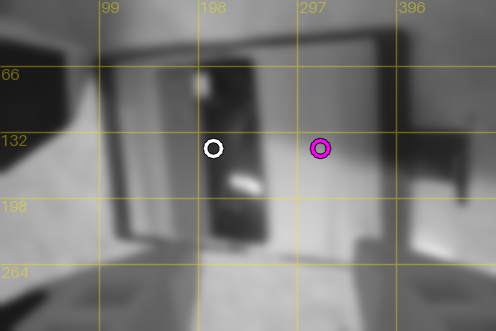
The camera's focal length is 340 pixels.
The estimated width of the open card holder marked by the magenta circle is 10.6 centimetres.
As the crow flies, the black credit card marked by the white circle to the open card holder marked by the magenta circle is 5.3 centimetres.
